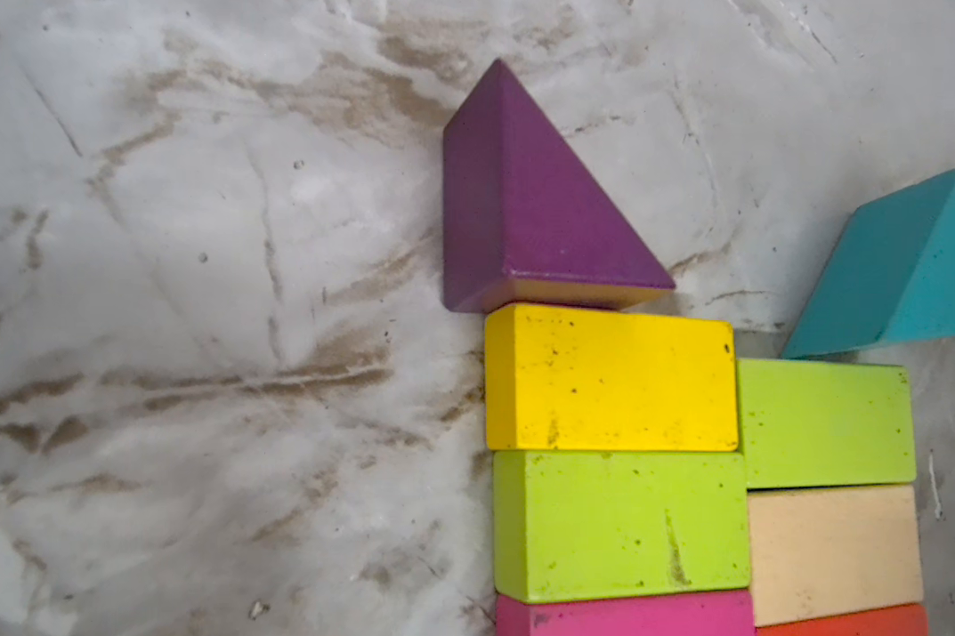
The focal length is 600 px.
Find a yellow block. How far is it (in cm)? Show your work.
Pixel: (595, 381)
Endpoints: (611, 450), (612, 313)
Apparent span = sqrt((612 - 611)^2 + (450 - 313)^2) = 137 px
Real span ≈ 2.9 cm
Depth = focal length * real span / apparent span = 600 * 2.9 / 137 = 12.7 cm
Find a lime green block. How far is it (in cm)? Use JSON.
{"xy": [608, 525], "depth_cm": 13.1}
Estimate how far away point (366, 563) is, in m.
0.129
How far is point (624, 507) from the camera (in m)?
0.133
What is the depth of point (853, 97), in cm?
18.9
